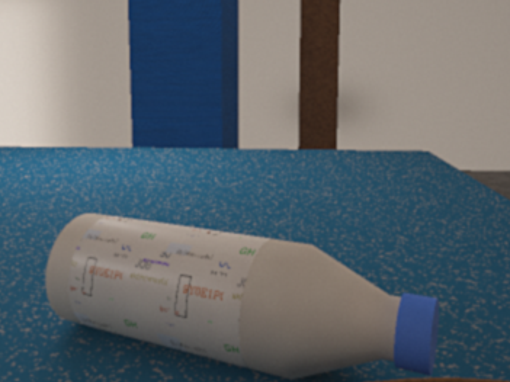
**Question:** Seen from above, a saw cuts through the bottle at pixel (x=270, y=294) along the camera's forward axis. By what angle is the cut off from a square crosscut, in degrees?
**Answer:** 24°

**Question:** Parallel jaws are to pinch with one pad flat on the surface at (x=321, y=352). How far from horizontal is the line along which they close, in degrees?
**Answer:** 15°

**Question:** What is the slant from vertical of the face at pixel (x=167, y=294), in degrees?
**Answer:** 16°

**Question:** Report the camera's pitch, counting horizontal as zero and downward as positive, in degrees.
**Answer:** 13°

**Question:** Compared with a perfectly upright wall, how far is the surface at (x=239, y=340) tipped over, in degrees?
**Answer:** 11°

